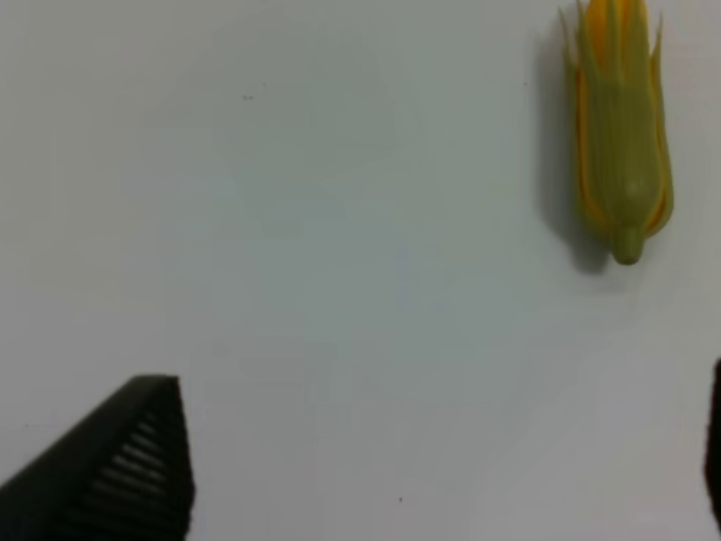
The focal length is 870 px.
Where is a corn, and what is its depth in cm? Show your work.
Location: (621, 128)
Opposite edges: (572, 124), (664, 116)
Apparent size = sqrt((664 - 572)**2 + (124 - 116)**2) = 92 px
Real size ~ 4.6 cm
Distance = focal length * real size / apparent size = 870 * 4.6 / 92 = 43.5 cm
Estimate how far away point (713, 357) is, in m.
0.392
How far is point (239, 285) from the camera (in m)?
0.420
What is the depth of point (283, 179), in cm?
46.3
